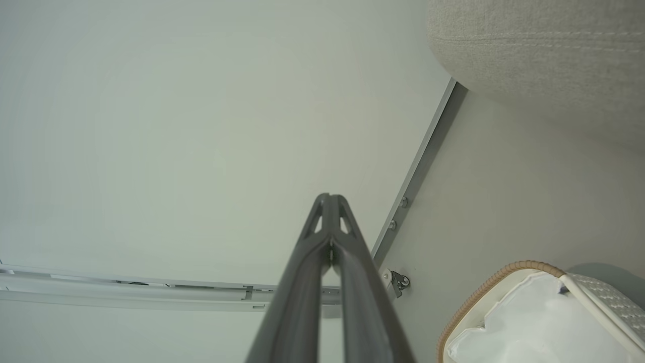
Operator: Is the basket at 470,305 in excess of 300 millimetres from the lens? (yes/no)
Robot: Yes
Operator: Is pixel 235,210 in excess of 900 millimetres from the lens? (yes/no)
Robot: No
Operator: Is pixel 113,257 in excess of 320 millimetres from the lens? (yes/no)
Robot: Yes
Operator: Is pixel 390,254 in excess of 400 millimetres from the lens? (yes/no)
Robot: Yes
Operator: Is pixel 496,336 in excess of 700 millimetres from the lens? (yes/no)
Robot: No
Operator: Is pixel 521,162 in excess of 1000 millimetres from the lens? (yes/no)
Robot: No
